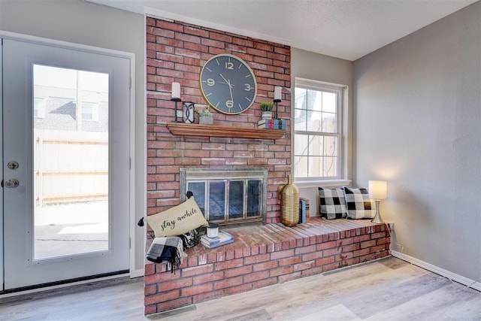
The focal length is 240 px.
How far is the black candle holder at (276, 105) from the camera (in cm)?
272.9
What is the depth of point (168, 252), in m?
1.76
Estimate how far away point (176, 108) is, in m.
2.26
